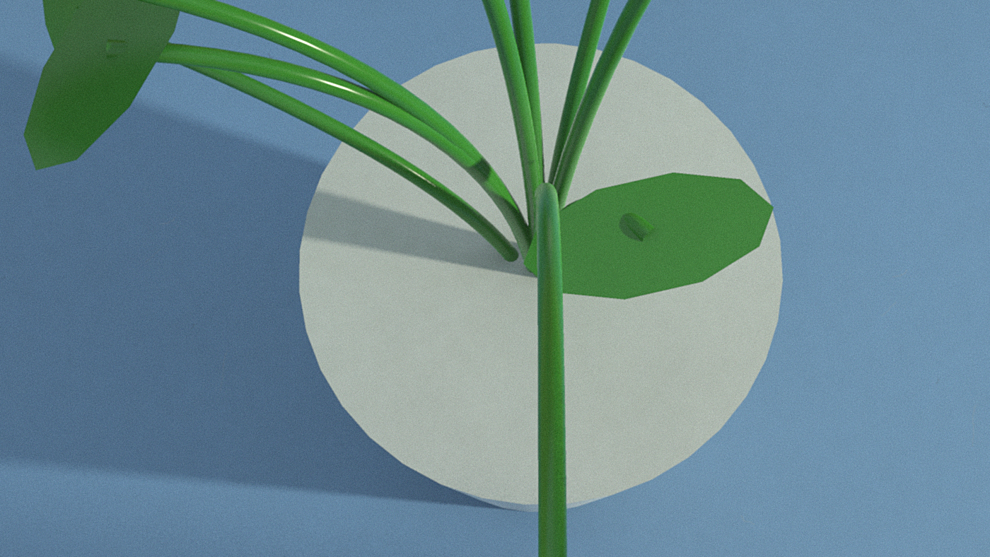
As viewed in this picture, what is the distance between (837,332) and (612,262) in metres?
0.216

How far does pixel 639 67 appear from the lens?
0.522 meters

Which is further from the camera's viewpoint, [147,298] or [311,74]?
[147,298]

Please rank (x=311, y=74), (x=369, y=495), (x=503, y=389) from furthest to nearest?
(x=369, y=495)
(x=503, y=389)
(x=311, y=74)

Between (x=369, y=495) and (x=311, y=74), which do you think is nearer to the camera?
(x=311, y=74)

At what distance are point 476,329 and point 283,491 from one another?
127 mm

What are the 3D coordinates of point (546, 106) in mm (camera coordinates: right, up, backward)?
(13, 45, -520)

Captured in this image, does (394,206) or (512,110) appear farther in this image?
(394,206)

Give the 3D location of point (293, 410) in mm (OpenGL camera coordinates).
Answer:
(-61, -40, -610)

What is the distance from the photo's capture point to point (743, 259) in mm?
507

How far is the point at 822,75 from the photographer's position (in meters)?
0.639

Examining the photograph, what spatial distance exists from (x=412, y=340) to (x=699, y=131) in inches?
3.62

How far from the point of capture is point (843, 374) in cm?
61.1

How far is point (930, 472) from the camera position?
60.2cm

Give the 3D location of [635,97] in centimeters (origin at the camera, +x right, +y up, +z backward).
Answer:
(3.6, 4.7, -52.0)

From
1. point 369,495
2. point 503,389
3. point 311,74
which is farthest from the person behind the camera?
point 369,495

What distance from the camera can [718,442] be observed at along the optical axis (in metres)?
0.605

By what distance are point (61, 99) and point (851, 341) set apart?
0.305 m

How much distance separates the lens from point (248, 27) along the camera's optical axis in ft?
1.234

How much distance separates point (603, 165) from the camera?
1.689 ft

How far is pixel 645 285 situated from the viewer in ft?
1.358

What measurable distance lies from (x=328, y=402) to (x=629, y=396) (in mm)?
141
